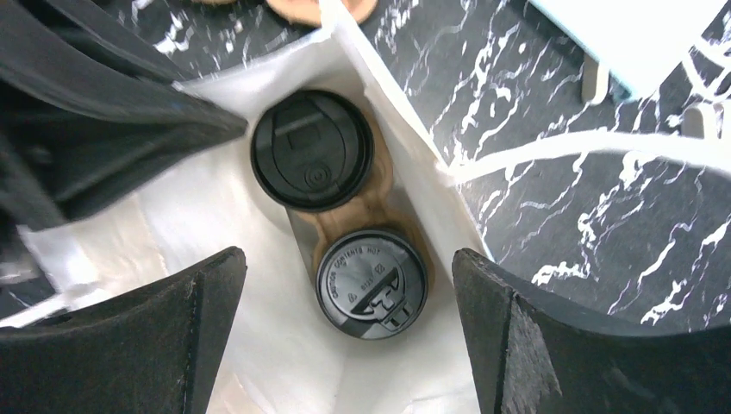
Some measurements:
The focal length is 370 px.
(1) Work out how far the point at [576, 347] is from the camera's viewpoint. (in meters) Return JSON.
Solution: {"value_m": 0.066}
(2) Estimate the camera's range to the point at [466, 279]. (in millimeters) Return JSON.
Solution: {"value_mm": 130}
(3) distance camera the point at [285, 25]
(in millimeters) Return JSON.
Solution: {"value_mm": 374}
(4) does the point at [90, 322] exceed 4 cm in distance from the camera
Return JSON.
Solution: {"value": true}
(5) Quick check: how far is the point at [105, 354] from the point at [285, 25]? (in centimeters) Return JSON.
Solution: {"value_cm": 37.3}
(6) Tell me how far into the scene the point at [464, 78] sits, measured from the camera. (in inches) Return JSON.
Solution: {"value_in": 15.1}
